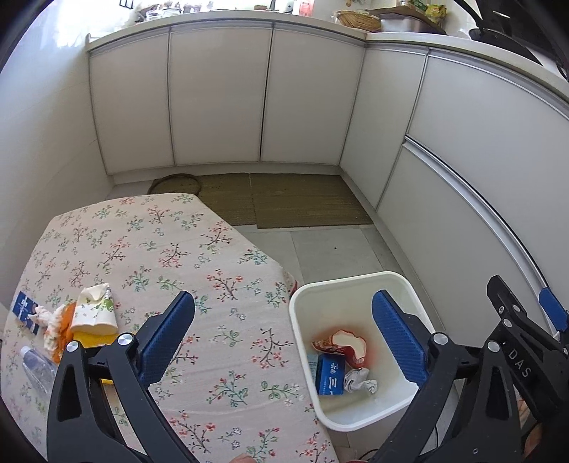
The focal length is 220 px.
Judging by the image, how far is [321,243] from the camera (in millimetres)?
767

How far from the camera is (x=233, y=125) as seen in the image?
831 mm

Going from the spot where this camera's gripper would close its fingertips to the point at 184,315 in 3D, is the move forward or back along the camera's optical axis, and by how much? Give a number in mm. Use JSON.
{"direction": "back", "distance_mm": 40}

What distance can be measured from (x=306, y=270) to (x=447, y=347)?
62.6 centimetres

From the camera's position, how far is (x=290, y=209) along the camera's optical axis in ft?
2.889

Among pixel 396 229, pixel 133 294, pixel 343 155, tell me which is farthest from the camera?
pixel 343 155

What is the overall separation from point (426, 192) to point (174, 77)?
0.975 meters

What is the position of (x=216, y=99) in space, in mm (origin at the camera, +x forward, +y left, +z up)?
(732, 269, 533)

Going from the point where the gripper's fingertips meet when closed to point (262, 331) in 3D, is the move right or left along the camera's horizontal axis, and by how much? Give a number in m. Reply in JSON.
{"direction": "left", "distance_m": 0.028}

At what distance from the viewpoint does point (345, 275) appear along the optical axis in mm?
678

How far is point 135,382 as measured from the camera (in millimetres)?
42

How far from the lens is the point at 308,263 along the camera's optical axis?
2.288ft

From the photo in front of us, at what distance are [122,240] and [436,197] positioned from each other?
0.742 m

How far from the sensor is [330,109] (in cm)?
84.5

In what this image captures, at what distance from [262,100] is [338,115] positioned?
348 mm

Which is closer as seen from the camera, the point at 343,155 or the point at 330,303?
the point at 330,303

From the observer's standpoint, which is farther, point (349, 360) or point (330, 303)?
point (349, 360)

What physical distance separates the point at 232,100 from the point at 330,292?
0.802 m

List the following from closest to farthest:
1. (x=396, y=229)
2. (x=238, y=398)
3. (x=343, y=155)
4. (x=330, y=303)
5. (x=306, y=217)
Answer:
(x=238, y=398) → (x=330, y=303) → (x=396, y=229) → (x=306, y=217) → (x=343, y=155)

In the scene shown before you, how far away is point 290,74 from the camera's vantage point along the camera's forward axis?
71.4cm

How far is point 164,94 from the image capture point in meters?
0.653

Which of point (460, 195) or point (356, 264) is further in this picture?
point (356, 264)

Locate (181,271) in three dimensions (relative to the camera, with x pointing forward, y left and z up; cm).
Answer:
(31.2, 15.9, -6.0)

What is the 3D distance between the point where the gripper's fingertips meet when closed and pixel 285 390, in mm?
167

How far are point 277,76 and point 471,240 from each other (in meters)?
0.860

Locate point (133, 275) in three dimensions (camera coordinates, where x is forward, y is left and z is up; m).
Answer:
(0.287, 0.241, -0.069)

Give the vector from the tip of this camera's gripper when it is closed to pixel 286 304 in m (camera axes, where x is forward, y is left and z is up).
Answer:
(0.172, -0.004, -0.067)
